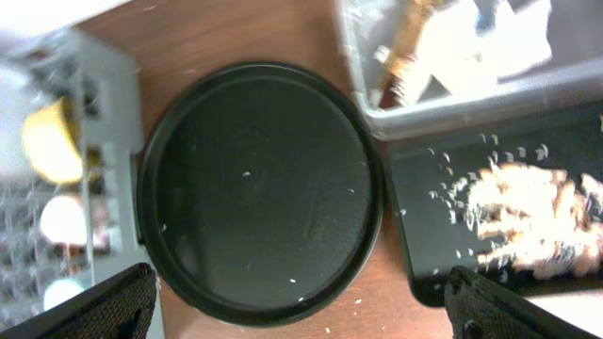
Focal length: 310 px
from the fingertips, is the round black tray at <253, 189> under 0.2 meters away
Reply YES or NO.
NO
